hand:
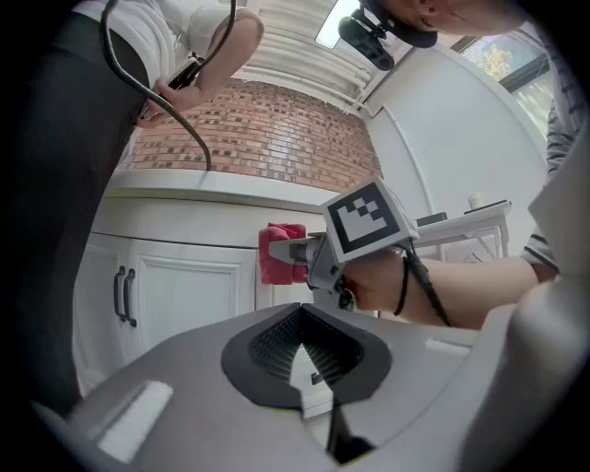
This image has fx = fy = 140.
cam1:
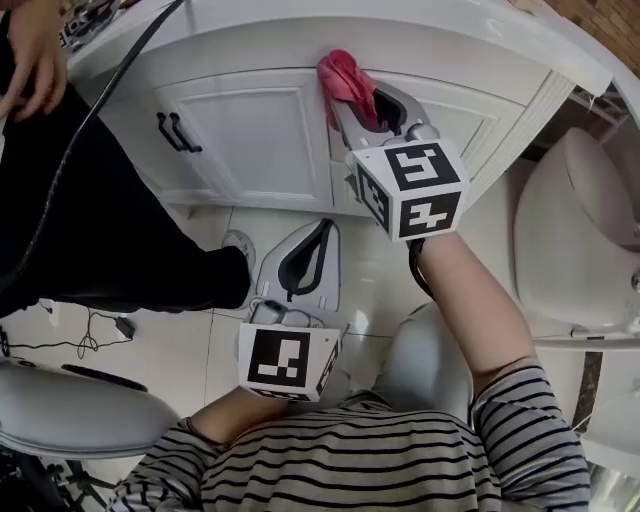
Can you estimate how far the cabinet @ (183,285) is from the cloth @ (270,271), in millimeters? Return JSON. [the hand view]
{"estimate_mm": 188}
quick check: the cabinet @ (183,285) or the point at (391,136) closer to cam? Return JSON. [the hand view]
{"estimate": "cabinet @ (183,285)"}
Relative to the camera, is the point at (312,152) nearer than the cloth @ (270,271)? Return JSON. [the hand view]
{"estimate": false}
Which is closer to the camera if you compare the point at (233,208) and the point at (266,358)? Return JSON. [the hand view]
{"estimate": "point at (266,358)"}
